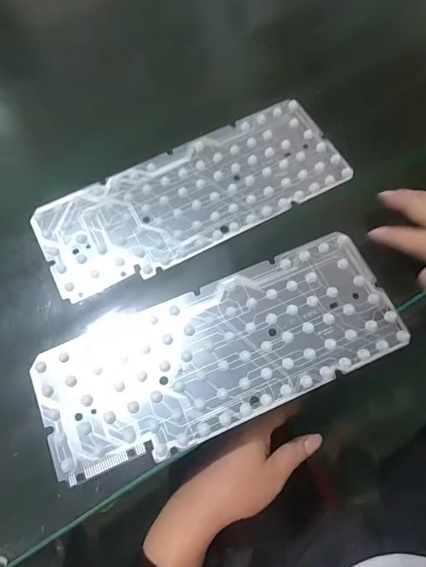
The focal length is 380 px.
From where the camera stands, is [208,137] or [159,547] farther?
[208,137]

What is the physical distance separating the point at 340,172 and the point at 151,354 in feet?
0.798

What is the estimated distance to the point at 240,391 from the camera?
0.965 feet

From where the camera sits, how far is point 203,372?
299 millimetres

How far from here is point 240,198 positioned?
1.162 ft

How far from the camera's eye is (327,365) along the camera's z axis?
0.301 metres

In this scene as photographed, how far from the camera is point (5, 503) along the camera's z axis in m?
0.272

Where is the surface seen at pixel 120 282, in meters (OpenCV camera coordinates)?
(-0.079, -0.001, 0.327)

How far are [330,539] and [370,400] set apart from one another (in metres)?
0.695

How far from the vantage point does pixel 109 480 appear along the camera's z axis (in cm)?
27.5

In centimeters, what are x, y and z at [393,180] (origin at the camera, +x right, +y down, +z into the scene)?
(25.2, -14.4, 53.3)

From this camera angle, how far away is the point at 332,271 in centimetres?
32.9

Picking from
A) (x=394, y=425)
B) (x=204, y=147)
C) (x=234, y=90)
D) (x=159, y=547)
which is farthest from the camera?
(x=234, y=90)

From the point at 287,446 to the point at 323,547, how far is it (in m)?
0.137

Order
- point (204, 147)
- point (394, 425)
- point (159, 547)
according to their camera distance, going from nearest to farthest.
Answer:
point (159, 547)
point (204, 147)
point (394, 425)

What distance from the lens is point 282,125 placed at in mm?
385

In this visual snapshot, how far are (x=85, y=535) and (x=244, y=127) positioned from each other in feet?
3.407

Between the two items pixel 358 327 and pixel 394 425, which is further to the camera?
pixel 394 425

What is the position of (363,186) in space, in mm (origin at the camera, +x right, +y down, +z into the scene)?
(224, -144, 568)

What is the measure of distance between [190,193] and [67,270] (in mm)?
131

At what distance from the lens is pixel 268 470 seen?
0.321 m

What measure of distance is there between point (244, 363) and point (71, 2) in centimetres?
114.8
